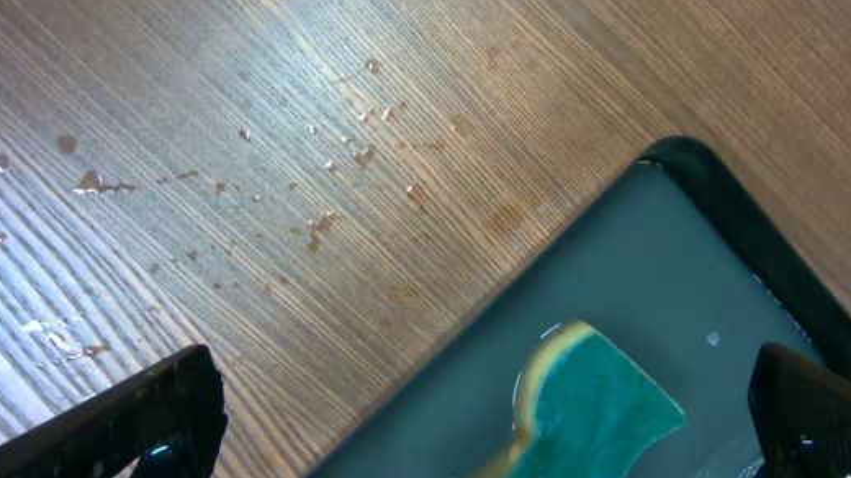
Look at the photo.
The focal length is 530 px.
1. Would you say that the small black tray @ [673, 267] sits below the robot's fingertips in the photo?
no
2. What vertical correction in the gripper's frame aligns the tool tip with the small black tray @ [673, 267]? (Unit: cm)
down: 9.4
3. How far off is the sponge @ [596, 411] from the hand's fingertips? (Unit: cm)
17.6
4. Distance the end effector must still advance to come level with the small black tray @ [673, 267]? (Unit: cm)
16.9
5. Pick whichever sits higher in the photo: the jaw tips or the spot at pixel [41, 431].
the jaw tips
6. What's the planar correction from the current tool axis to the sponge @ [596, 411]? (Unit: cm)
right: 5.2; down: 13.1
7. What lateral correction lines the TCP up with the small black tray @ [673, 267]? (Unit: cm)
right: 10.2
